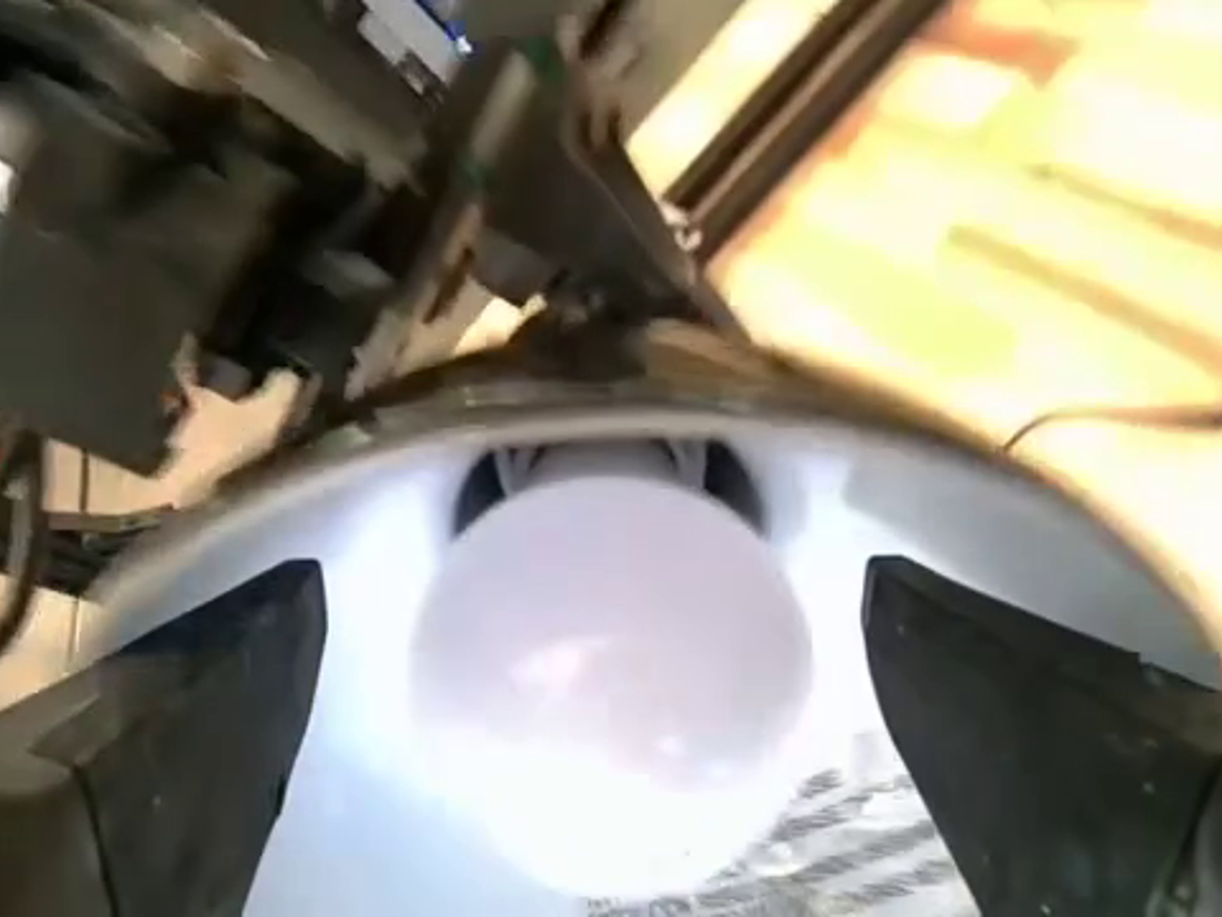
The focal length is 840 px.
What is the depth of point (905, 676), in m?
0.105
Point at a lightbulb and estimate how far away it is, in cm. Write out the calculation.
Pixel: (609, 673)
Edge pixels: (414, 666), (801, 705)
Size in pixels = √((801 − 414)² + (705 − 666)²) = 389 px
Actual size ≈ 5.9 cm
Depth = focal length × actual size ÷ size in pixels = 840 × 5.9 ÷ 389 = 12.7 cm
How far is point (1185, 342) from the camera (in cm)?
36.2
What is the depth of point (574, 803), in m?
0.127
